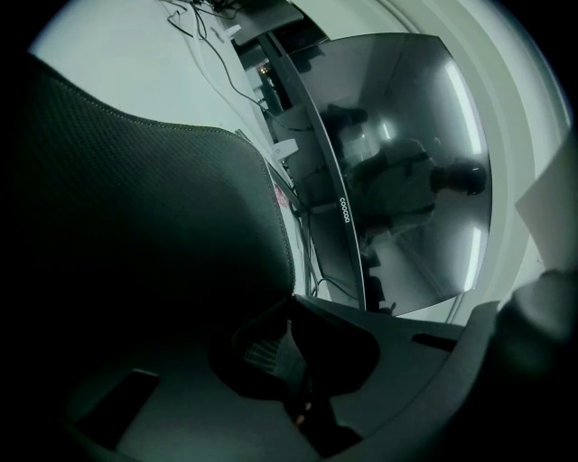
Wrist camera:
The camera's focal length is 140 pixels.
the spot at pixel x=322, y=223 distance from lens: 0.343 m
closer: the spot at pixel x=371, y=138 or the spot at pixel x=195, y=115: the spot at pixel x=195, y=115
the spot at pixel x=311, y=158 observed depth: 0.265 m
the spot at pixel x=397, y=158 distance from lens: 0.171 m
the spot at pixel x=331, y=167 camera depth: 0.204 m
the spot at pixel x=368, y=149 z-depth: 0.181 m
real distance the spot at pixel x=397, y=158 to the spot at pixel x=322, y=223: 0.216 m
